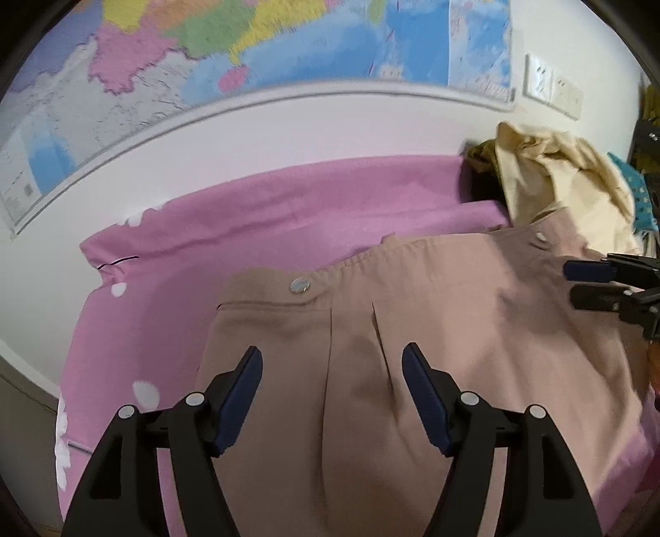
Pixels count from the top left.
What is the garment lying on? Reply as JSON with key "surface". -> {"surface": "pink cloth with white pattern"}
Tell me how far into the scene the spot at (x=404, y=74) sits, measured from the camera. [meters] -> 0.231
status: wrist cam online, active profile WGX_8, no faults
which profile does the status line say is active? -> WGX_8
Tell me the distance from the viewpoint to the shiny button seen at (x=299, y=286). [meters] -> 0.172
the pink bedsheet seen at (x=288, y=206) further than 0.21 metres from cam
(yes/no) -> yes
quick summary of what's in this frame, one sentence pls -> A tan garment with metal snaps is spread over a pink and white patterned cloth, with black gripper fingers in front, another gripper at the right, and a map on the white wall behind.
